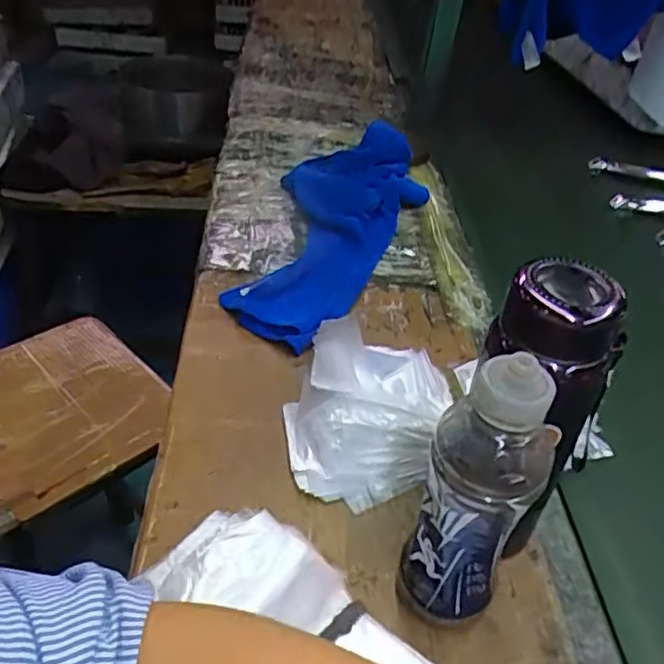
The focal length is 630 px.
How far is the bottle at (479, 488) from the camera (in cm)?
40.7
